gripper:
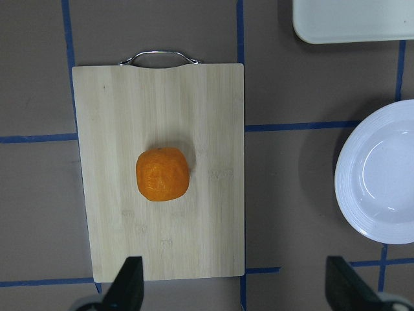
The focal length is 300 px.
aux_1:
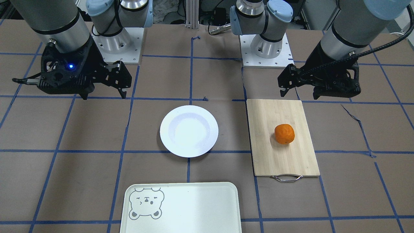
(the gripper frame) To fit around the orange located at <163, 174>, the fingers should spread 69 millimetres.
